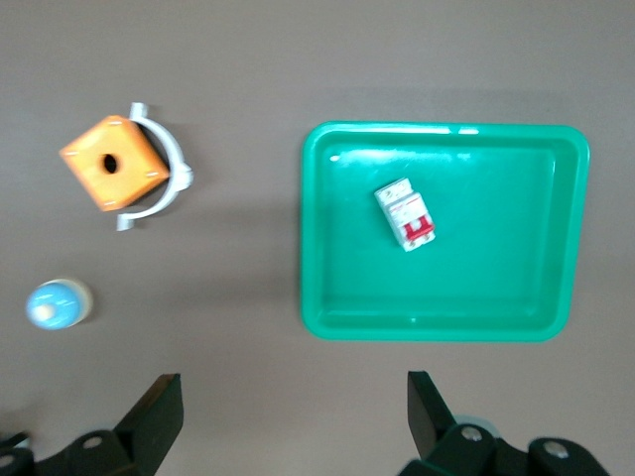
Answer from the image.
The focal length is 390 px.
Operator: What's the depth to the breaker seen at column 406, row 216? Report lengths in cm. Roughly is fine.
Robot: 41 cm.
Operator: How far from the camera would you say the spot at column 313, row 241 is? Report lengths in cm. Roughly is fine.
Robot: Roughly 46 cm from the viewpoint.
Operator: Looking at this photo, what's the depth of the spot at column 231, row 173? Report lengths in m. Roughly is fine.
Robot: Its depth is about 0.47 m.
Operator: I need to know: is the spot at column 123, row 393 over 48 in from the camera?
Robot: No
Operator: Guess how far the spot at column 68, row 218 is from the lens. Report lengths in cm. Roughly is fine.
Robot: It's about 48 cm away.
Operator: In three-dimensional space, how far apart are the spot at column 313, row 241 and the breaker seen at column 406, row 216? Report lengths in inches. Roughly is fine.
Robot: It's about 5 in.
